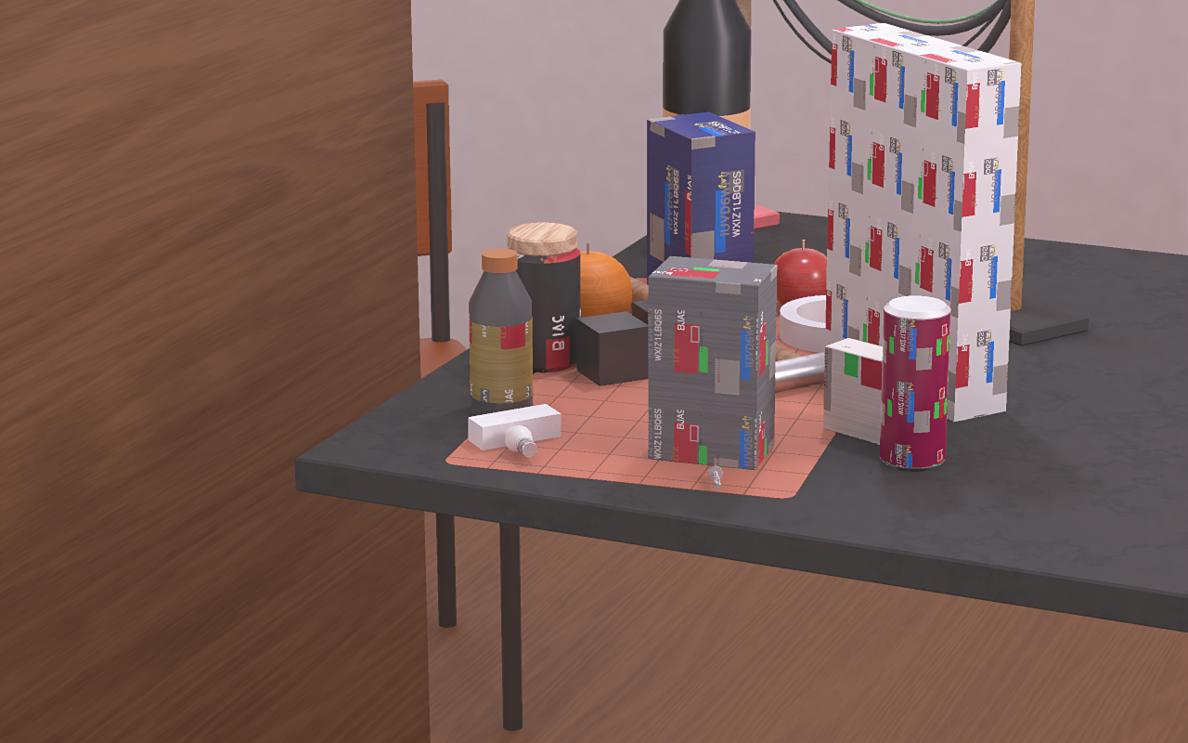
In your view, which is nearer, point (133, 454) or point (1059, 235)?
point (133, 454)

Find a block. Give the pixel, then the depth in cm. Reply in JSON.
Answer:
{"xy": [500, 423], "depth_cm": 228.0}

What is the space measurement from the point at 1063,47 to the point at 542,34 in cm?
105.8

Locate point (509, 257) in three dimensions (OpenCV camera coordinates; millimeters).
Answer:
(-71, -95, 2318)

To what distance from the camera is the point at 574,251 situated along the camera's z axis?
2453 mm

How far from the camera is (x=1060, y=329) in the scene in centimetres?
255.6

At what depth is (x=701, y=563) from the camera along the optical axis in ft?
14.75

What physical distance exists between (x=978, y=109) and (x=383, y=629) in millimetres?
1246

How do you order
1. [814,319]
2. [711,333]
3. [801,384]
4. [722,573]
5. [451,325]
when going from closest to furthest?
[711,333] → [801,384] → [814,319] → [722,573] → [451,325]

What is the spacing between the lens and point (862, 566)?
2.08 m

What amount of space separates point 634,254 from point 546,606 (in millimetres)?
1579

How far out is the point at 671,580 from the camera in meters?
4.43

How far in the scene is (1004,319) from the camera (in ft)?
7.65

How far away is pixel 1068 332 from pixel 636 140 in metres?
2.68

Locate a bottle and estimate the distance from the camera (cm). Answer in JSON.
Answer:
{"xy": [500, 337], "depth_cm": 232.5}

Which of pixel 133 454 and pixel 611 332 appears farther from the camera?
pixel 133 454

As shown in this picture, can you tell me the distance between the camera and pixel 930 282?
233.4 cm

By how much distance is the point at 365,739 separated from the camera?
3.23 meters

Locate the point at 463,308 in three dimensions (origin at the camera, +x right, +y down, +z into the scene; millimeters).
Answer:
(-245, -118, 5194)
